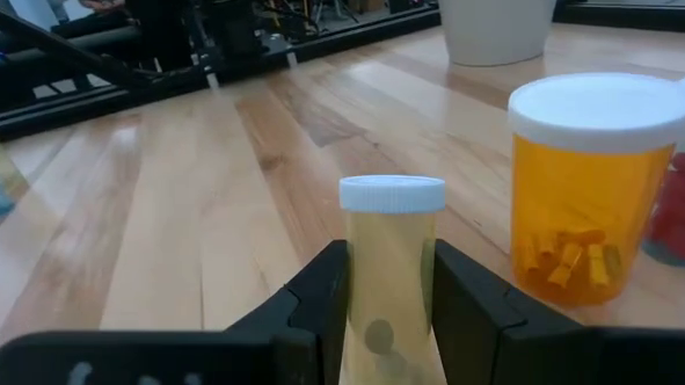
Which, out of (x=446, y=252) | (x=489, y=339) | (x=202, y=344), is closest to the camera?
(x=202, y=344)

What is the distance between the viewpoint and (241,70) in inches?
19.89

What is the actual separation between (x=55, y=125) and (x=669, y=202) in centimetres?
58.2

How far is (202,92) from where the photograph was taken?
1.669ft

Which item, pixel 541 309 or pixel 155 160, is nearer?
pixel 541 309

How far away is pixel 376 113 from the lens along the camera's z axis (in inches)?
12.86

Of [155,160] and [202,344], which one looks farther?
[155,160]

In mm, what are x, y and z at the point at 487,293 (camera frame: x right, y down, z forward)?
(28, 19, 71)

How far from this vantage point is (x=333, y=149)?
0.283 meters

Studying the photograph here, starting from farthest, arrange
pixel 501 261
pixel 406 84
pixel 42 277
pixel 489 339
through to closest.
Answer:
pixel 406 84, pixel 42 277, pixel 501 261, pixel 489 339

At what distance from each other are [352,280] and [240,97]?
0.398 m

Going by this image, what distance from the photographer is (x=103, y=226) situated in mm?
250

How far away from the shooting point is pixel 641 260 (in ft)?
0.472

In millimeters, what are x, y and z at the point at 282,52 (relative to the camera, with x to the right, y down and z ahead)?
(-83, -192, 515)

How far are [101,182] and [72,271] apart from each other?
12.4 cm

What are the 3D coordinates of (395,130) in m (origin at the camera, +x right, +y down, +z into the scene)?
(0.041, -0.048, 0.291)

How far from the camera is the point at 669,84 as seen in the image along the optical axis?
106 millimetres

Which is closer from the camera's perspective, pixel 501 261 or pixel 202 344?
pixel 202 344

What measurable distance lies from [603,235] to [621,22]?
1.365 ft

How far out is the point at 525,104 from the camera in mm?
114

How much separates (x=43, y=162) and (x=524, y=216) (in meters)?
0.441

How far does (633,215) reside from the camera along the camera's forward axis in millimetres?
108
